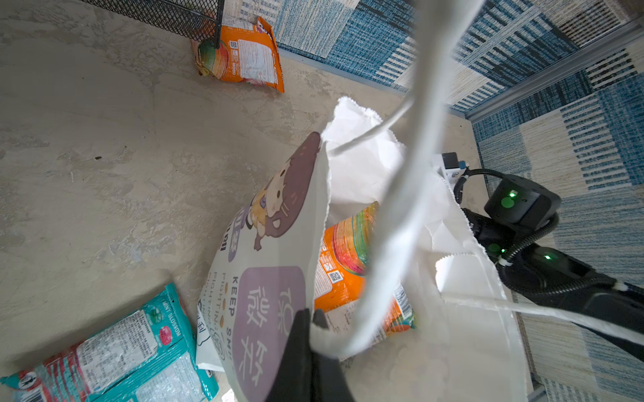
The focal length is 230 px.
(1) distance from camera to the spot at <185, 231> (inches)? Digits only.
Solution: 12.2
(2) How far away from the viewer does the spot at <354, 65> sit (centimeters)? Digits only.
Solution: 54.5
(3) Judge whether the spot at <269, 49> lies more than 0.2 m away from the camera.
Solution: Yep.
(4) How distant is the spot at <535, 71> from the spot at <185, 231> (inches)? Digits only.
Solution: 35.6
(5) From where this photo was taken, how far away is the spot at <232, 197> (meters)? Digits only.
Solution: 0.347
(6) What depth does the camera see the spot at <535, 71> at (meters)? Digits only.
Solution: 0.601
